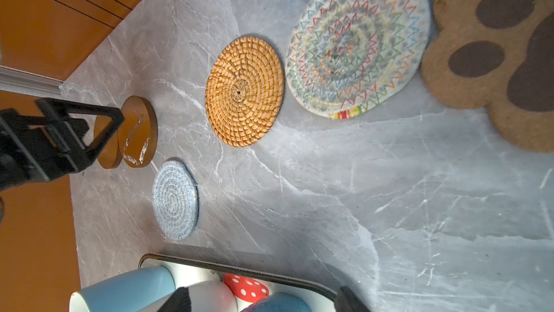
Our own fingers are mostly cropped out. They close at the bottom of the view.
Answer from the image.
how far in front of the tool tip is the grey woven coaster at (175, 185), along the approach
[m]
0.207
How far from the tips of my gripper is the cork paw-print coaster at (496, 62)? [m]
0.182
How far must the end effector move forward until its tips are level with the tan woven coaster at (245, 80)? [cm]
18.2
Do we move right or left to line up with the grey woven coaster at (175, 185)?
left
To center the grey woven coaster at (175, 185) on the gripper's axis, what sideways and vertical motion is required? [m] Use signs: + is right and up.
[-0.129, -0.057]
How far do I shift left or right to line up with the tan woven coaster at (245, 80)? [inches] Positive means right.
-0.8
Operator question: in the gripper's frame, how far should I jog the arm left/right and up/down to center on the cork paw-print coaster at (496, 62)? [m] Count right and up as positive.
[0.139, 0.090]
